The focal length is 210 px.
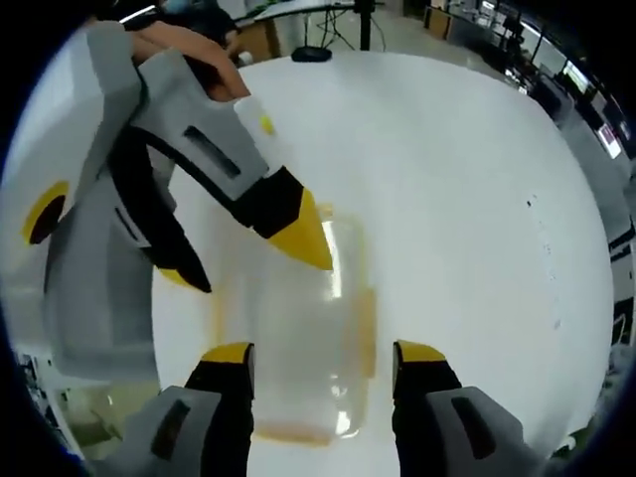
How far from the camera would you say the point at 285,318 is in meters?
0.201

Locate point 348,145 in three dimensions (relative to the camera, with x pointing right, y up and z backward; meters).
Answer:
(0.037, 0.132, -0.260)

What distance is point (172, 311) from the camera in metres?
0.211

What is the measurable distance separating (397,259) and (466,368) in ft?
0.515

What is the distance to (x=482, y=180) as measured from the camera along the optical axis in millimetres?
232

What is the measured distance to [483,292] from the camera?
0.188m

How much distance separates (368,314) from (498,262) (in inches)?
7.22

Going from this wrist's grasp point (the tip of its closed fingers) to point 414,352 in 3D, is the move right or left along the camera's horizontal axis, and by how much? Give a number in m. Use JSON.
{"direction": "right", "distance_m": 0.034}

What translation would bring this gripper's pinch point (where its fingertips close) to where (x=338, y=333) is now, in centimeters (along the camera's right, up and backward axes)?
(0.6, -3.2, -6.5)

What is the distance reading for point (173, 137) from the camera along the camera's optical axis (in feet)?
0.169

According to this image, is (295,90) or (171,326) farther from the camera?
(295,90)

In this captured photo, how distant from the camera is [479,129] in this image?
26.5 centimetres

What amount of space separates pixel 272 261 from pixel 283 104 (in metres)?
0.273

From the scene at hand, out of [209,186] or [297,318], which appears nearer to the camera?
[209,186]

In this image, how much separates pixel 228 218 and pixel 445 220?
264mm

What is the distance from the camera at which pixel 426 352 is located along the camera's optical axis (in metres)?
0.084

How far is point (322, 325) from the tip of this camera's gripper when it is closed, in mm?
74

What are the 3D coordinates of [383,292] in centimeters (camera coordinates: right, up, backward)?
(6.2, -4.9, -20.1)

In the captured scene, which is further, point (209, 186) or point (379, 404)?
point (379, 404)

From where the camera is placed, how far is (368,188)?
238 mm

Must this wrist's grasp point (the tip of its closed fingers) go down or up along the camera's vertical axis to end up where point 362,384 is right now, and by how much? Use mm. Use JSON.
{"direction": "down", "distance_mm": 85}

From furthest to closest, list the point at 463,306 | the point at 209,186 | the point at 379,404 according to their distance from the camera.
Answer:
the point at 463,306
the point at 379,404
the point at 209,186

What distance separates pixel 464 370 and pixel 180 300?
0.349m

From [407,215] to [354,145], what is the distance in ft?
0.391

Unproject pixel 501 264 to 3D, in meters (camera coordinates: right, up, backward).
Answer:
(0.230, -0.027, -0.194)

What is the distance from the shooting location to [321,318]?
19.8 centimetres

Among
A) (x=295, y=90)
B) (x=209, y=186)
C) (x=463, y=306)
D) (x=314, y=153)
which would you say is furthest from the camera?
(x=295, y=90)
